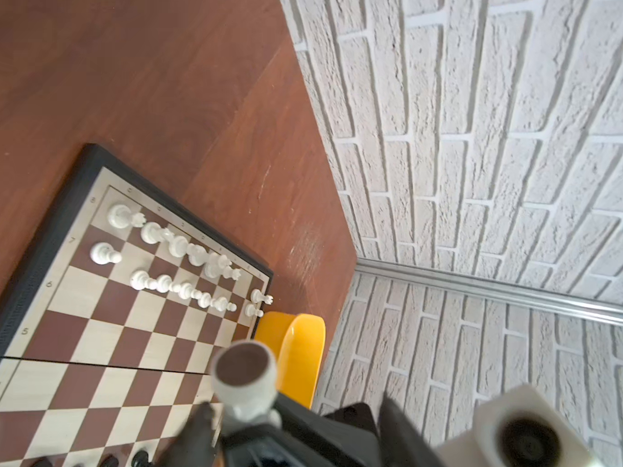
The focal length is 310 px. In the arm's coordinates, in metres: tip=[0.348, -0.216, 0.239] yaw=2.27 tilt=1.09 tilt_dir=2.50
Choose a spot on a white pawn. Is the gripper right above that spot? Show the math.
White pawn: pixel (142, 282)
Spot straight below the gripper: (283, 412)
Gap right in the image ≈ 0.092 m, after correcting for the viewing angle (in raw pixels, the point is left of the landing spot)
Gap up in the image ≈ -0.029 m, after correcting for the viewing angle (in raw pixels, the point is above the landing spot)
Image right, in the arm's axes = (cos(yaw), sin(yaw)) = (cos(2.27), sin(2.27)) = (-0.644, 0.765)
Image up, in the arm's axes = (-sin(yaw), cos(yaw)) = (-0.765, -0.644)
Move = gap right × image right + gap up × image up = 0.092 × (-0.644, 0.765) + (-0.029) × (-0.765, -0.644) = (-0.037, 0.089) m
Goal = tip + move = (0.348, -0.216) + (-0.037, 0.089) = (0.311, -0.127) m
Length of the move = √((-0.037)² + 0.089²) = 0.096 m
Lined up (within 0.02 m)? 0.096 ≥ 0.02, so no
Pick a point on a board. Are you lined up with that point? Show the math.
Board: pixel (81, 383)
Spot straight below the gripper: (283, 412)
Gap right in the image ≈ 0.035 m, after correcting for the viewing angle (in raw pixels, the point is left of the landing spot)
Gap up in the image ≈ -0.090 m, after correcting for the viewing angle (in raw pixels, the point is above the landing spot)
Image right, in the arm's axes = (cos(yaw), sin(yaw)) = (cos(2.27), sin(2.27)) = (-0.644, 0.765)
Image up, in the arm's axes = (-sin(yaw), cos(yaw)) = (-0.765, -0.644)
Move = gap right × image right + gap up × image up = 0.035 × (-0.644, 0.765) + (-0.090) × (-0.765, -0.644) = (0.046, 0.085) m
Goal = tip + move = (0.348, -0.216) + (0.046, 0.085) = (0.394, -0.131) m
Length of the move = √(0.046² + 0.085²) = 0.097 m
Lined up (within 0.02 m)? 0.097 ≥ 0.02, so no
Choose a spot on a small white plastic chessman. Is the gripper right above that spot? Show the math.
Small white plastic chessman: pixel (121, 218)
Spot straight below the gripper: (283, 412)
Gap right in the image ≈ 0.081 m, after correcting for the viewing angle (in raw pixels, the point is left of the landing spot)
Gap up in the image ≈ 0.026 m
Image right, in the arm's axes = (cos(yaw), sin(yaw)) = (cos(2.27), sin(2.27)) = (-0.644, 0.765)
Image up, in the arm's axes = (-sin(yaw), cos(yaw)) = (-0.765, -0.644)
Move = gap right × image right + gap up × image up = 0.081 × (-0.644, 0.765) + 0.026 × (-0.765, -0.644) = (-0.072, 0.045) m
Goal = tip + move = (0.348, -0.216) + (-0.072, 0.045) = (0.276, -0.171) m
Length of the move = √((-0.072)² + 0.045²) = 0.085 m
Lined up (within 0.02 m)? 0.085 ≥ 0.02, so no
